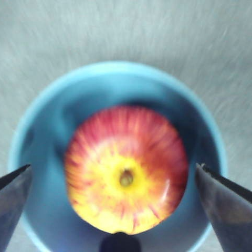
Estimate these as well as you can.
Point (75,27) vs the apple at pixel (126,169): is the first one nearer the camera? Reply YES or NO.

NO

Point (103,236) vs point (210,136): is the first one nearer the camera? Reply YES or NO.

NO

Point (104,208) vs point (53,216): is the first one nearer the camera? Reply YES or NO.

YES

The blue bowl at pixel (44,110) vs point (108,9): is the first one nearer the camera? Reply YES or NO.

YES

